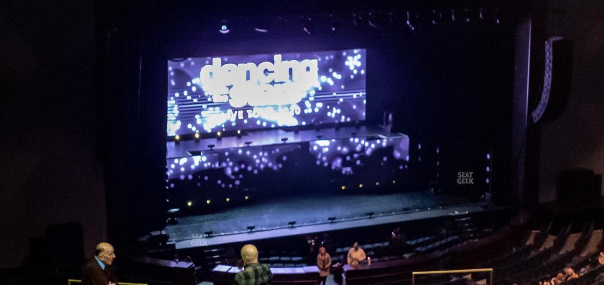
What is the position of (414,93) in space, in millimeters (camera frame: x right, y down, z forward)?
(2875, -1237, 22431)

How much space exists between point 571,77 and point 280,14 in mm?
7371

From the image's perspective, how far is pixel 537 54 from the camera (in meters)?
20.8

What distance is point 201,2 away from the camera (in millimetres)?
18474

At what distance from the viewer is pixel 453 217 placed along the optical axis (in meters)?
20.7

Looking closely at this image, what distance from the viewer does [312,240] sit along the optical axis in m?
19.1

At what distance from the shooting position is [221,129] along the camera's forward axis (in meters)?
20.9

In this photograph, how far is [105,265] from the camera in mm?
8935

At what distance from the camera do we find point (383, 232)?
65.5 ft

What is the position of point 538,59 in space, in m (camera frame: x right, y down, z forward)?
(5.61, -1.97, 20.85)

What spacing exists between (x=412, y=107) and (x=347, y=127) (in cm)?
173

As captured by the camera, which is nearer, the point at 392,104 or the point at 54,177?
the point at 54,177

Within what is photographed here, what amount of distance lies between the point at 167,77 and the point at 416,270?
22.3 ft

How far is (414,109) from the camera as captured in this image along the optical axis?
2247cm

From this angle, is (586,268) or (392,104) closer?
(586,268)

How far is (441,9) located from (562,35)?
372 cm

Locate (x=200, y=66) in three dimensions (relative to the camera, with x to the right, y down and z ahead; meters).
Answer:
(-2.30, -1.72, 20.23)

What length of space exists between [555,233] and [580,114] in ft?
11.1

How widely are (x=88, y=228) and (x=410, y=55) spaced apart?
9.00 metres

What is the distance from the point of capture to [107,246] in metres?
8.90

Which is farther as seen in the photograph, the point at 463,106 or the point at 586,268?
the point at 463,106
